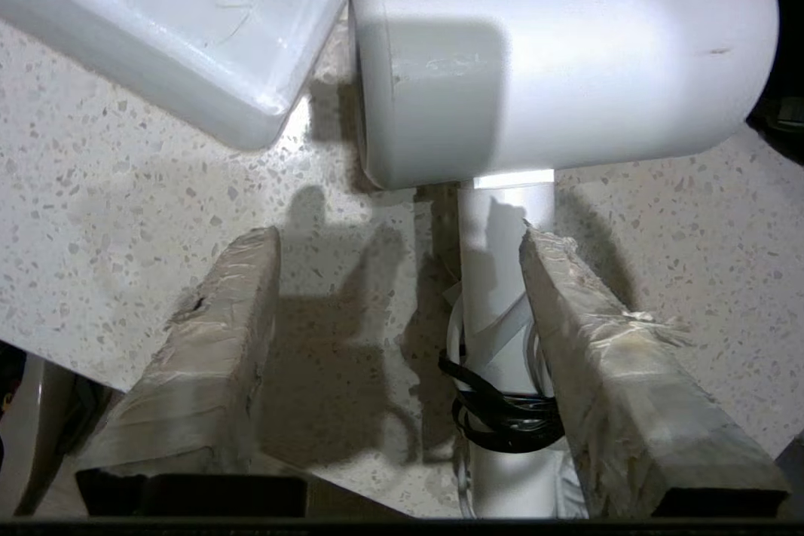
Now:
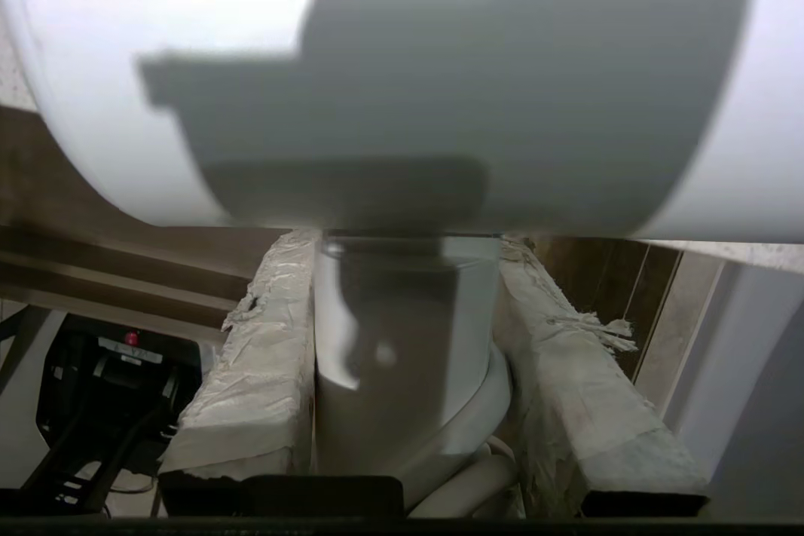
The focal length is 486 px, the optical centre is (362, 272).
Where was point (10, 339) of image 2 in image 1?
out of view
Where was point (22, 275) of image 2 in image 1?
out of view
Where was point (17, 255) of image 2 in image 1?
out of view
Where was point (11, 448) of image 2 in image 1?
out of view
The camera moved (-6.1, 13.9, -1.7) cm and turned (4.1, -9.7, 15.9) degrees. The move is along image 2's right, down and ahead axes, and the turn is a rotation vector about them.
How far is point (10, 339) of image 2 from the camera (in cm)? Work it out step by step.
Match in image 1: out of view, so can't triangulate
Depth ≈ 93.5 cm
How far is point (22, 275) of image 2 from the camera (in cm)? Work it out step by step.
Match in image 1: out of view, so can't triangulate
Depth ≈ 76.4 cm
